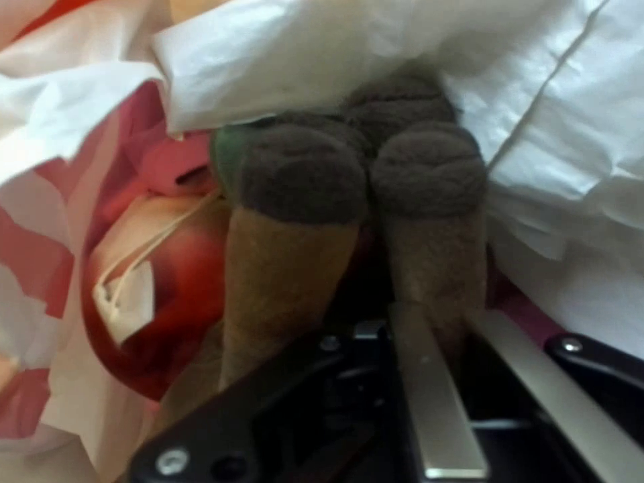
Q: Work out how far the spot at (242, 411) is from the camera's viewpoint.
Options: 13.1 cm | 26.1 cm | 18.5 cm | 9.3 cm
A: 9.3 cm
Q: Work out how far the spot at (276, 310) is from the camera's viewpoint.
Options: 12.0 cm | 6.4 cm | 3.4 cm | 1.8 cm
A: 12.0 cm
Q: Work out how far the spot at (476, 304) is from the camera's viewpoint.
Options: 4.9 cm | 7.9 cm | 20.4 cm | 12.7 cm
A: 12.7 cm
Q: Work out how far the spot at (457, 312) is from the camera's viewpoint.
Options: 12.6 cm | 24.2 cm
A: 12.6 cm
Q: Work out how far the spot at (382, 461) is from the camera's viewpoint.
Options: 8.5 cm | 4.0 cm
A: 8.5 cm
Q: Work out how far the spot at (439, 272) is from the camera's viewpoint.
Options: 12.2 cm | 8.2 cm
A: 12.2 cm
